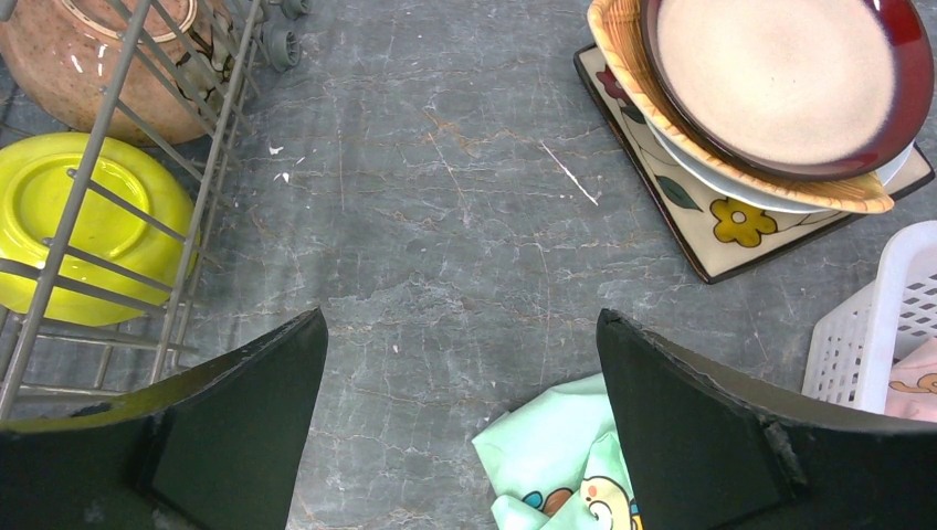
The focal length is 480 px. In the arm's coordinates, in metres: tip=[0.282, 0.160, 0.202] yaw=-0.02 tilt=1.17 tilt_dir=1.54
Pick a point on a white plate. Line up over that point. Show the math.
White plate: at (720, 182)
Where the gripper would land: (459, 368)
Error right in the picture ≈ 0.173 m
Error up in the picture ≈ 0.116 m
Picture right, in the arm's axes = (cos(yaw), sin(yaw)) = (cos(-0.02), sin(-0.02)) = (1.000, -0.020)
Picture up, in the arm's axes = (-sin(yaw), cos(yaw)) = (0.020, 1.000)
Move = error right × picture right + error up × picture up = 0.173 × (1.000, -0.020) + 0.116 × (0.020, 1.000) = (0.175, 0.113) m
New position = tip + move = (0.282, 0.160) + (0.175, 0.113) = (0.457, 0.273) m
Length of the move = √(0.175² + 0.113²) = 0.208 m
Lined up before moving (within 0.02 m)? 0.208 ≥ 0.02, so no
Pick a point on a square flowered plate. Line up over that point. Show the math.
Square flowered plate: at (730, 234)
Where the gripper would land: (459, 368)
Error right in the picture ≈ 0.200 m
Error up in the picture ≈ 0.096 m
Picture right, in the arm's axes = (cos(yaw), sin(yaw)) = (cos(-0.02), sin(-0.02)) = (1.000, -0.020)
Picture up, in the arm's axes = (-sin(yaw), cos(yaw)) = (0.020, 1.000)
Move = error right × picture right + error up × picture up = 0.200 × (1.000, -0.020) + 0.096 × (0.020, 1.000) = (0.202, 0.092) m
New position = tip + move = (0.282, 0.160) + (0.202, 0.092) = (0.484, 0.252) m
Length of the move = √(0.202² + 0.092²) = 0.222 m
Lined up before moving (within 0.02 m)? 0.222 ≥ 0.02, so no
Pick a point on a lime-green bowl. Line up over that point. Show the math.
Lime-green bowl: at (115, 236)
Where the gripper would land: (459, 368)
Error right in the picture ≈ -0.181 m
Error up in the picture ≈ 0.059 m
Picture right, in the arm's axes = (cos(yaw), sin(yaw)) = (cos(-0.02), sin(-0.02)) = (1.000, -0.020)
Picture up, in the arm's axes = (-sin(yaw), cos(yaw)) = (0.020, 1.000)
Move = error right × picture right + error up × picture up = -0.181 × (1.000, -0.020) + 0.059 × (0.020, 1.000) = (-0.180, 0.063) m
New position = tip + move = (0.282, 0.160) + (-0.180, 0.063) = (0.102, 0.223) m
Length of the move = √((-0.180)² + 0.063²) = 0.191 m
Lined up before moving (within 0.02 m)? 0.191 ≥ 0.02, so no
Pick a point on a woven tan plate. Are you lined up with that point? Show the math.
Woven tan plate: at (856, 193)
Where the gripper would land: (459, 368)
Error right in the picture ≈ 0.251 m
Error up in the picture ≈ 0.103 m
Picture right, in the arm's axes = (cos(yaw), sin(yaw)) = (cos(-0.02), sin(-0.02)) = (1.000, -0.020)
Picture up, in the arm's axes = (-sin(yaw), cos(yaw)) = (0.020, 1.000)
Move = error right × picture right + error up × picture up = 0.251 × (1.000, -0.020) + 0.103 × (0.020, 1.000) = (0.253, 0.098) m
New position = tip + move = (0.282, 0.160) + (0.253, 0.098) = (0.535, 0.258) m
Length of the move = √(0.253² + 0.098²) = 0.271 m
Lined up (within 0.02 m)? 0.271 ≥ 0.02, so no
